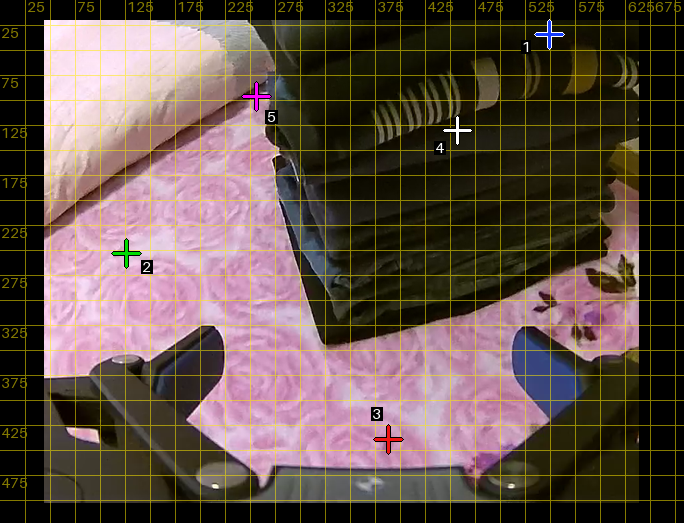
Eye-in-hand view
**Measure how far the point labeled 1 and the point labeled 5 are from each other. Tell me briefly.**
Straight line: 50.7 cm.

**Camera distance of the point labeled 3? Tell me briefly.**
Estimated at 39.0 cm.

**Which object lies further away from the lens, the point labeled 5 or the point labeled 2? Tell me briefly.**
That would be the point labeled 5.

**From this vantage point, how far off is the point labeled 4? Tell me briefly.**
Looks like 31.9 cm.

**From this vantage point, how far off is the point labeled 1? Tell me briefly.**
Roughly 27.5 cm from the viewpoint.

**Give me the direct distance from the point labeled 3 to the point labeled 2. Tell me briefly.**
Around 34.9 cm, point to point.

